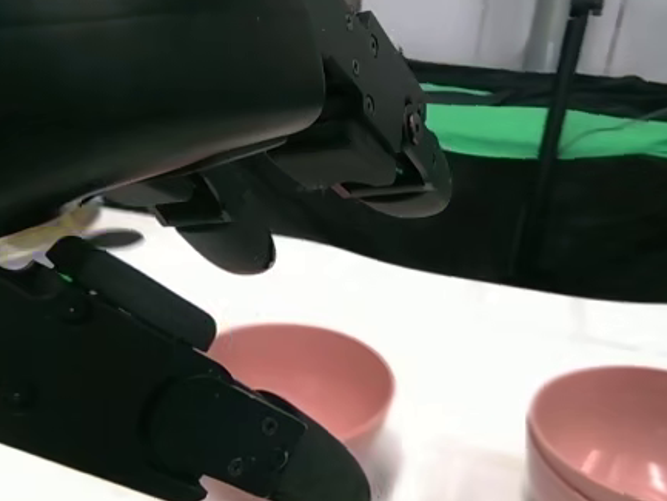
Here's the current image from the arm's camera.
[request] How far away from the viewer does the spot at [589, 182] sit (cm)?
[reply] The estimated depth of the spot at [589, 182] from the camera is 77.3 cm.
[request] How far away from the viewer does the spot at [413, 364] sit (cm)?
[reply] The spot at [413, 364] sits 43.8 cm from the camera.
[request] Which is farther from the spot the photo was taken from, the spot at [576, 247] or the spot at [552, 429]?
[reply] Given the spot at [576, 247] and the spot at [552, 429], the farther one from the lens is the spot at [576, 247].
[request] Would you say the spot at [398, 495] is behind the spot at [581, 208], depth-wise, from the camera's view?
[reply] No.
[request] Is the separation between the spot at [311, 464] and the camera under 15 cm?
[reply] Yes.
